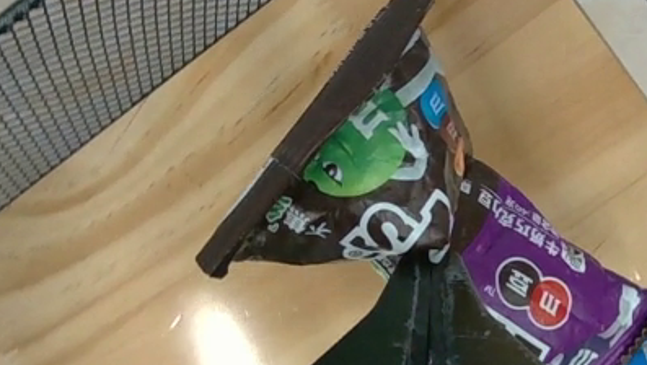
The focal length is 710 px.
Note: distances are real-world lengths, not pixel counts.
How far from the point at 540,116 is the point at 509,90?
0.50 inches

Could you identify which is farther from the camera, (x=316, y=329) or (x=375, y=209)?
(x=316, y=329)

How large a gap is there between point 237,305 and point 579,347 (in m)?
0.118

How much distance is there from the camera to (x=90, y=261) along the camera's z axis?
0.246 m

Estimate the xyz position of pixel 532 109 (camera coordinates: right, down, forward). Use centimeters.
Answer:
(6.5, -2.3, 21.2)

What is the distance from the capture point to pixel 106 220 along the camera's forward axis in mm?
244

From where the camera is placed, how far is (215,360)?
0.239 meters

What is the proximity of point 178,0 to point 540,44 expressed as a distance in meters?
0.106

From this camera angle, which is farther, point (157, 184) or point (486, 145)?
point (157, 184)

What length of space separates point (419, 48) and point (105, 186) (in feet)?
0.476

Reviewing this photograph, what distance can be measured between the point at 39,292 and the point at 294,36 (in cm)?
12.0

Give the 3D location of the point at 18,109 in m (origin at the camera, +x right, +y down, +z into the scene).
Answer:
(-0.080, -0.019, 0.202)

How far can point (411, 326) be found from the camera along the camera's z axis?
0.098m

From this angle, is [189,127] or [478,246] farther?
[189,127]

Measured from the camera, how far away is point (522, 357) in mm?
86

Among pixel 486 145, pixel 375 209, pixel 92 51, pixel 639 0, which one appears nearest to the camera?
pixel 375 209

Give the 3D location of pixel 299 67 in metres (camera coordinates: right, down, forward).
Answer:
(-0.007, -0.037, 0.228)

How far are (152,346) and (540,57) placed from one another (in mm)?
157

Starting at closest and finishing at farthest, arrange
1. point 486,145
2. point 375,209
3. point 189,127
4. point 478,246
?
1. point 375,209
2. point 478,246
3. point 486,145
4. point 189,127

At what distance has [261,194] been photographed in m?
0.125

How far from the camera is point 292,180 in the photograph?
0.408 ft

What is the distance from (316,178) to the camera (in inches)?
5.10

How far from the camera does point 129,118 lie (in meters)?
0.241
